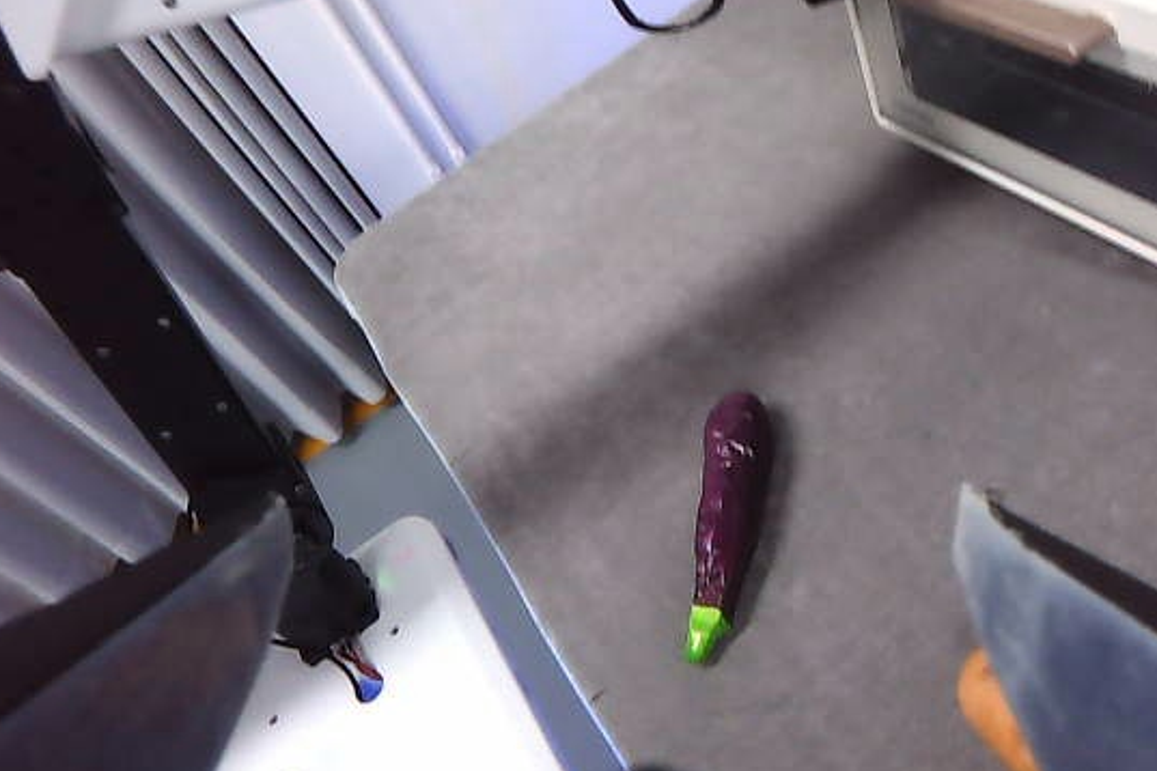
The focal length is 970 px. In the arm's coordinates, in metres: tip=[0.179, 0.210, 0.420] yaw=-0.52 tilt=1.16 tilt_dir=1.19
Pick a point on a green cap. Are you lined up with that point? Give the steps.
Green cap: pixel (709, 625)
Spot straight below the gripper: below the image
Gap right in the image: about 0.012 m
Gap up in the image: about -0.019 m, ignoring height (the point only appears above the landing spot because of the viewpoint)
Image right, in the arm's axes = (cos(yaw), sin(yaw)) = (cos(-0.52), sin(-0.52)) = (0.868, -0.497)
Image up, in the arm's axes = (-sin(yaw), cos(yaw)) = (0.497, 0.868)
Move = gap right * image right + gap up * image up = 0.012 * (0.868, -0.497) + (-0.019) * (0.497, 0.868) = (0.001, -0.022) m
Goal = tip + move = (0.179, 0.210) + (0.001, -0.022) = (0.180, 0.188) m
Length of the move = sqrt(0.001^2 + (-0.022)^2) = 0.022 m
Lined up (within 0.02 m)? 0.022 >= 0.02, so no
